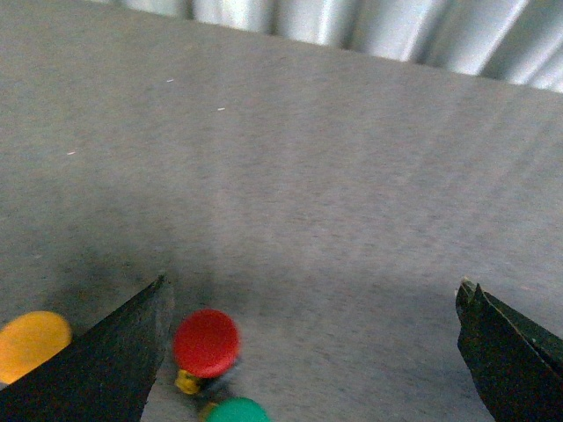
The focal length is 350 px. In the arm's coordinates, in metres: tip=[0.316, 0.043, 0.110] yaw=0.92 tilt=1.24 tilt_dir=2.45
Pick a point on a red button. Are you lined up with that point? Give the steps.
Red button: pixel (205, 342)
Going straight down, the gripper lands at: (257, 405)
Offset right in the image ≈ -0.034 m
Offset up in the image ≈ 0.023 m
Image right, in the arm's axes = (cos(yaw), sin(yaw)) = (cos(0.92), sin(0.92)) = (0.606, 0.796)
Image up, in the arm's axes = (-sin(yaw), cos(yaw)) = (-0.796, 0.606)
Move = offset right · image right + offset up · image up = -0.034 · (0.606, 0.796) + 0.023 · (-0.796, 0.606) = (-0.039, -0.013) m
Target = tip + move = (0.316, 0.043) + (-0.039, -0.013) = (0.277, 0.030) m
Distance to move = √((-0.039)² + (-0.013)²) = 0.041 m
Lined up (within 0.02 m)? 0.041 ≥ 0.02, so no
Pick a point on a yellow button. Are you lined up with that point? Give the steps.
Yellow button: pixel (32, 342)
Going straight down, the gripper lands at: (257, 405)
Offset right in the image ≈ -0.125 m
Offset up in the image ≈ 0.019 m
Image right, in the arm's axes = (cos(yaw), sin(yaw)) = (cos(0.92), sin(0.92)) = (0.606, 0.796)
Image up, in the arm's axes = (-sin(yaw), cos(yaw)) = (-0.796, 0.606)
Move = offset right · image right + offset up · image up = -0.125 · (0.606, 0.796) + 0.019 · (-0.796, 0.606) = (-0.091, -0.088) m
Target = tip + move = (0.316, 0.043) + (-0.091, -0.088) = (0.225, -0.045) m
Distance to move = √((-0.091)² + (-0.088)²) = 0.127 m
Lined up (within 0.02 m)? 0.127 ≥ 0.02, so no
